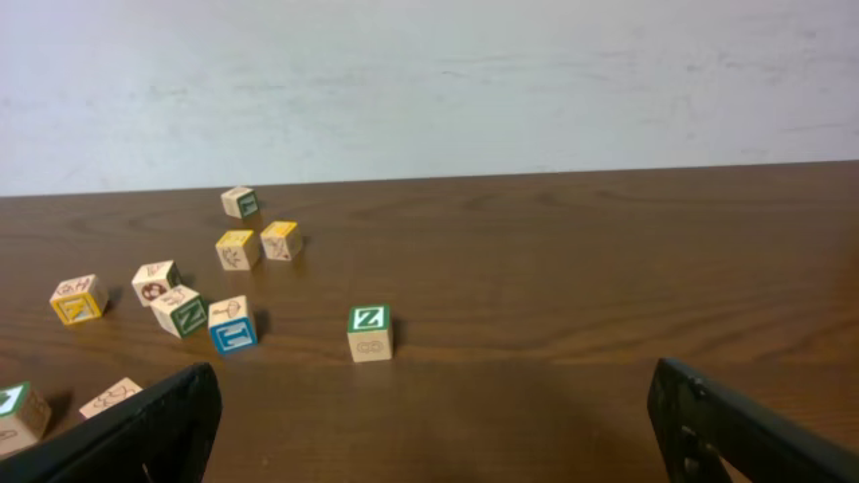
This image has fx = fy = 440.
Q: In the photo, do the fingertips sit to the right or to the left of the green block at (371, 315)?
A: right
Q: With the white bee block at (156, 277) held fixed, is a leftward move what the gripper needs to line up with it?
A: yes
